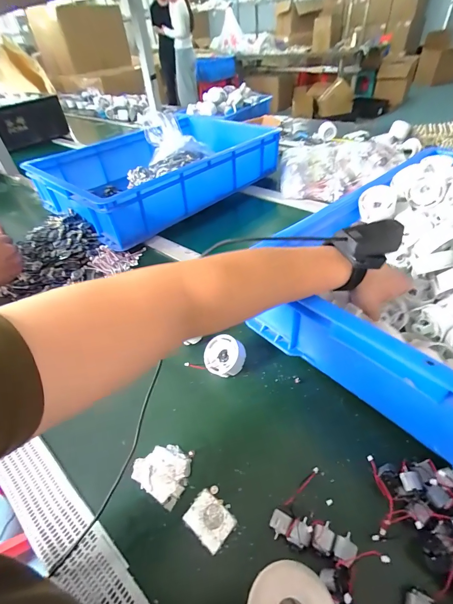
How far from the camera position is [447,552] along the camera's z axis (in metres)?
0.264

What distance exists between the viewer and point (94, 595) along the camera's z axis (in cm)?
27.8

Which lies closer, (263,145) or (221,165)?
(221,165)

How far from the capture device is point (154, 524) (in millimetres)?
315

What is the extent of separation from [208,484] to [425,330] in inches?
13.18

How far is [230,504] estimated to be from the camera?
1.050 feet

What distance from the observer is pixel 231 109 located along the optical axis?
1299 millimetres

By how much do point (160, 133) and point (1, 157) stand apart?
0.654 meters

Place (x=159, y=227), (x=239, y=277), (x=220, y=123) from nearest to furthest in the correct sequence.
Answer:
1. (x=239, y=277)
2. (x=159, y=227)
3. (x=220, y=123)

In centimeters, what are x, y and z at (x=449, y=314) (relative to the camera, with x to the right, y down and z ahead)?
(29.1, 1.6, 38.9)

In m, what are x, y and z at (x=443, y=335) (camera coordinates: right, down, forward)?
(0.276, 0.043, 0.380)

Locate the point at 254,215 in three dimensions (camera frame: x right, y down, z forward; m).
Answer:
(0.081, -0.248, 0.849)

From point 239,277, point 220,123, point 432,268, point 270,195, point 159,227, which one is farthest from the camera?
point 220,123

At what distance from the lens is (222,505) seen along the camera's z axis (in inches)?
12.57

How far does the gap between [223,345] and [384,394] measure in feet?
0.684

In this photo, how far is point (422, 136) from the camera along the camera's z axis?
99.0cm

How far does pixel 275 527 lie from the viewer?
0.963ft

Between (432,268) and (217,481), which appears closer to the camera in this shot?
(217,481)

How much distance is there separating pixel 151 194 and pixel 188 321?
19.15 inches

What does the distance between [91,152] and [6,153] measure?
0.463 meters

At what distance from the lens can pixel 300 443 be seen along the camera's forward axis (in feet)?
1.164

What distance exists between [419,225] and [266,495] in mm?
441

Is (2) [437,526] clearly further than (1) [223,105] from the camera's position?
No
